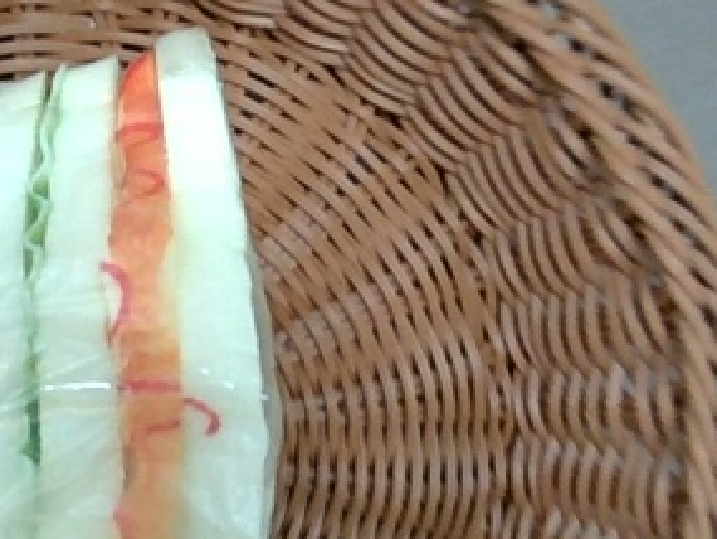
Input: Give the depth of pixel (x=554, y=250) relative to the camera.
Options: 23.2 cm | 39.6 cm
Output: 23.2 cm
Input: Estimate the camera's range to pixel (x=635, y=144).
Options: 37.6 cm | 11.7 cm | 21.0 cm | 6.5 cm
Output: 21.0 cm
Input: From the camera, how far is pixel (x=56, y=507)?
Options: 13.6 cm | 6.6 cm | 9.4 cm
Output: 13.6 cm
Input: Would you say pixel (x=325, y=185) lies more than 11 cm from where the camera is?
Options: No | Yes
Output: Yes
